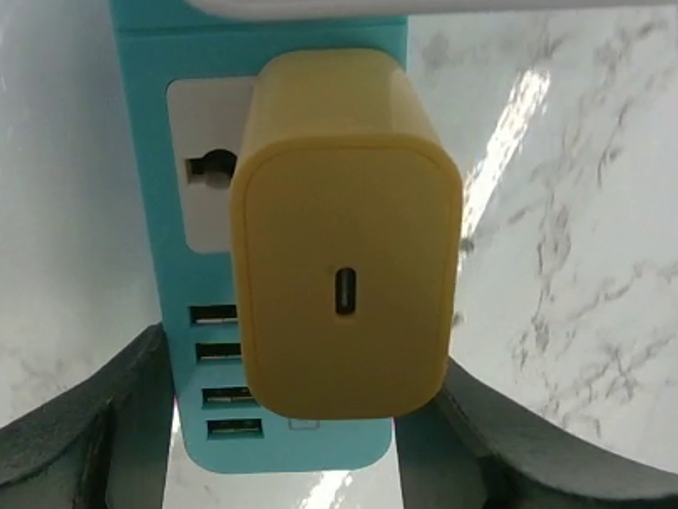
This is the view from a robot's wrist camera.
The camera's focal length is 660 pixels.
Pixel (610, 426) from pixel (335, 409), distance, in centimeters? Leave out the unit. 18.5
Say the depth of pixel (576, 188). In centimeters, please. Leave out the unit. 19.0
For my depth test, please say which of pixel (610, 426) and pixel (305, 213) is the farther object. pixel (610, 426)
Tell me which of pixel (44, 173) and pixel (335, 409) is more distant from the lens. pixel (44, 173)
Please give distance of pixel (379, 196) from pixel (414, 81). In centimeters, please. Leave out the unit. 8.5
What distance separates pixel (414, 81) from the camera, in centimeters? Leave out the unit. 15.9
